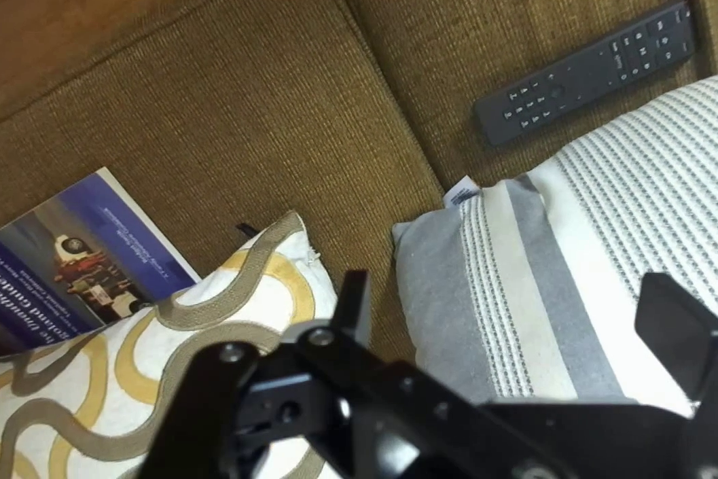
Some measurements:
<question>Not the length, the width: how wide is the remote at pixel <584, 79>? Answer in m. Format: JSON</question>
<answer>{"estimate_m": 0.042}</answer>
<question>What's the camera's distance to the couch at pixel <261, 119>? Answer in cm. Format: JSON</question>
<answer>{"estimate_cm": 43.9}</answer>
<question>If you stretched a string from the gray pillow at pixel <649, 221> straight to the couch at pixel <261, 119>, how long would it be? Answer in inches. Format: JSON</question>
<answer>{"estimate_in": 12.7}</answer>
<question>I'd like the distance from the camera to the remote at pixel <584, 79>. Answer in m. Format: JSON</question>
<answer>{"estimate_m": 0.402}</answer>
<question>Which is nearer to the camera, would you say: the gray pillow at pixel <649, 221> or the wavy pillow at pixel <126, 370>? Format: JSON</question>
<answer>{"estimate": "gray pillow"}</answer>
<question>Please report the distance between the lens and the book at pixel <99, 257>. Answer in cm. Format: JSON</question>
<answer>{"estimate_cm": 49.8}</answer>
